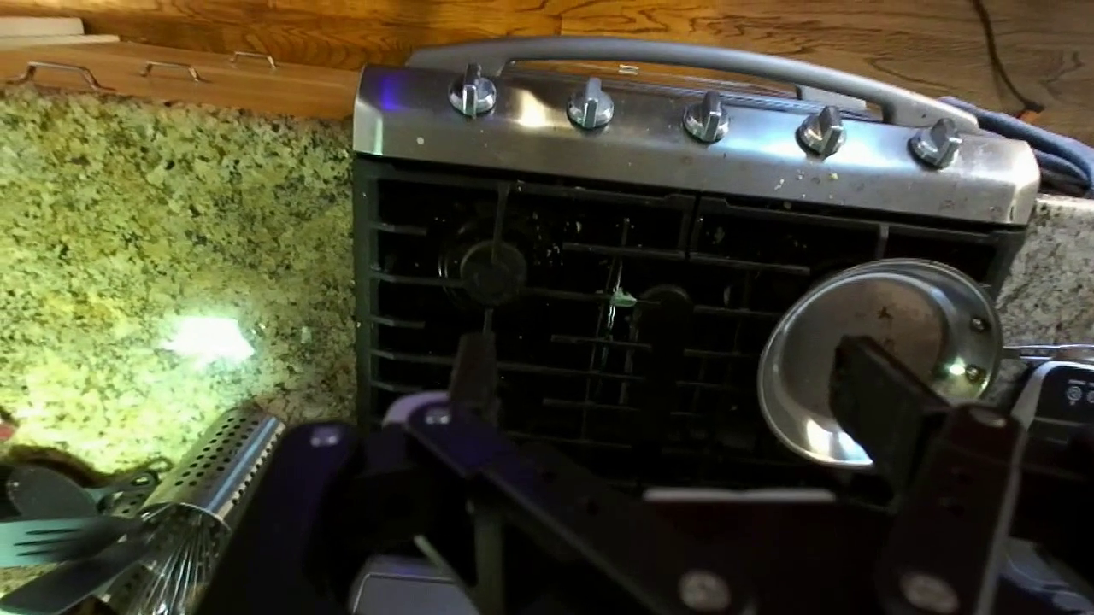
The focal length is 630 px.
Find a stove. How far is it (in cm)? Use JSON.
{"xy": [609, 207], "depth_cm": 69.2}
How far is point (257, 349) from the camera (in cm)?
78.6
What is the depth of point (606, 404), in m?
0.789
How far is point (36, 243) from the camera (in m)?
0.728
